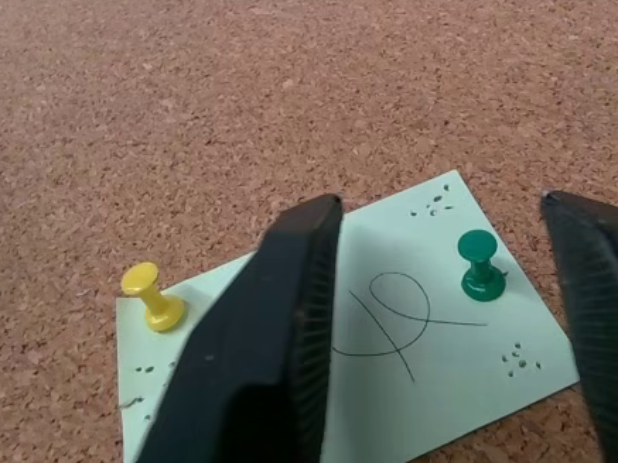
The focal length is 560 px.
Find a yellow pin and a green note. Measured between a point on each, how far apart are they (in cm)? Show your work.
Yellow pin: at (152, 295), depth: about 10.1 cm
Green note: at (352, 352), depth: about 9.6 cm
Offset across the image: about 3.8 cm
Depth offset = 10.1 - 9.6 = 0.5 cm
Distance = sqrt(offset across the image^2 + depth offset^2) = sqrt(3.8^2 + 0.5^2) = 3.8 cm
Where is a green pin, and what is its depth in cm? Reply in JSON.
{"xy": [478, 263], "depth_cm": 9.3}
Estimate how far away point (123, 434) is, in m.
0.093
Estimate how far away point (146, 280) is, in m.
0.100
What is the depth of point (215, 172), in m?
0.135
